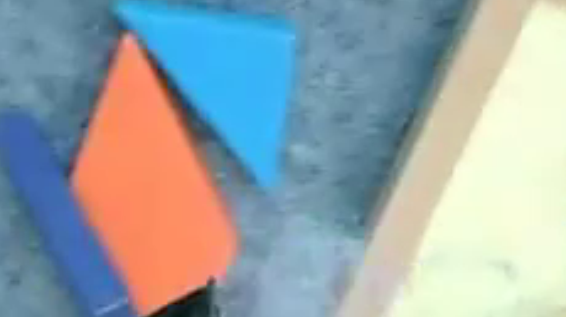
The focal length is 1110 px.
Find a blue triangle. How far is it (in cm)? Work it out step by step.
Pixel: (227, 62)
Opposite edges: (188, 99), (279, 20)
Span in pixels = √((279 - 188)² + (99 - 20)²) = 121 px
Actual span ≈ 2.3 cm
Distance = focal length × actual span / span in pixels = 1110 × 2.3 / 121 = 21.1 cm
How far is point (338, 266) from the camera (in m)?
0.235
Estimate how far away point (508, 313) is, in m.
0.236
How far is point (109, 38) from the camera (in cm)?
21.8
